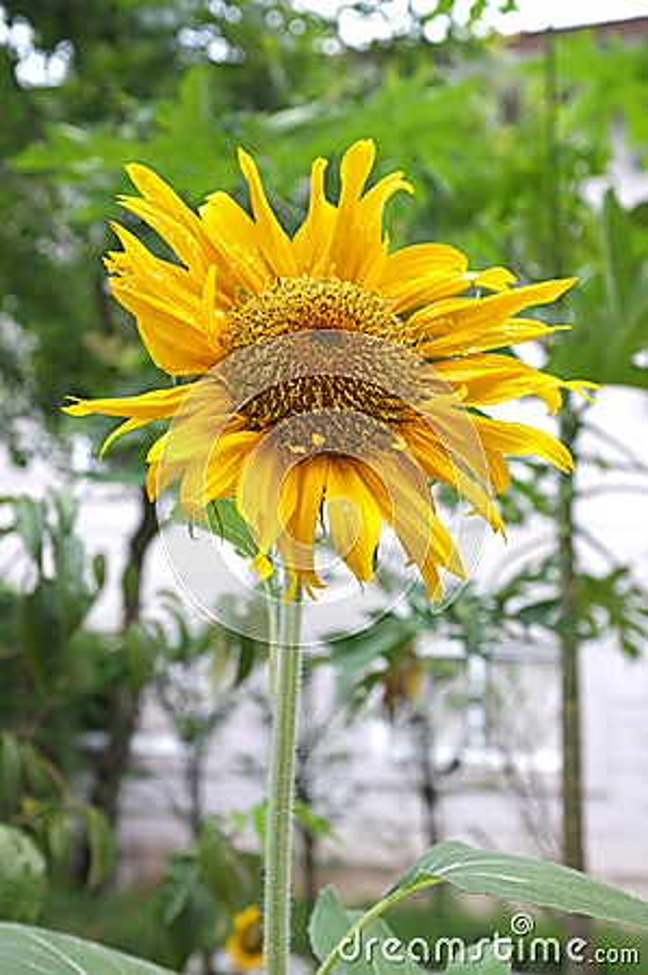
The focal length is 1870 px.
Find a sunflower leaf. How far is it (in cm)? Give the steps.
Position in the image: (230, 527)
Edge pixels: (213, 501), (252, 557)
Span in the image = √((252 - 213)² + (557 - 501)²) = 68 px
Real span ≈ 2.7 cm
Depth = focal length · real span / span in the image = 1870 · 2.7 / 68 = 74.2 cm
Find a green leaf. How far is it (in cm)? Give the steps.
Position in the image: (98, 843)
Edge pixels: (94, 807), (98, 885)
Span in the image = √((98 - 94)² + (885 - 807)²) = 78 px
Real span ≈ 6.8 cm
Depth = focal length · real span / span in the image = 1870 · 6.8 / 78 = 163.0 cm
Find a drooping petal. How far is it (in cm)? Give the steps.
Position in the image: (484, 321)
Edge pixels: (421, 336), (573, 282)
Span in the image = √((573 - 421)² + (336 - 282)²) = 161 px
Real span ≈ 6.5 cm
Depth = focal length · real span / span in the image = 1870 · 6.5 / 161 = 75.5 cm
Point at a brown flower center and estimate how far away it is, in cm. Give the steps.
Position in the image: (324, 362)
Edge pixels: (232, 332), (423, 395)
Span in the image = √((423 - 232)² + (395 - 332)²) = 201 px
Real span ≈ 7.8 cm
Depth = focal length · real span / span in the image = 1870 · 7.8 / 201 = 72.6 cm
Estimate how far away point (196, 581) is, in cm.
75.3
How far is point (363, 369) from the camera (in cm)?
72.6
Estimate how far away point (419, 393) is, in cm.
72.9
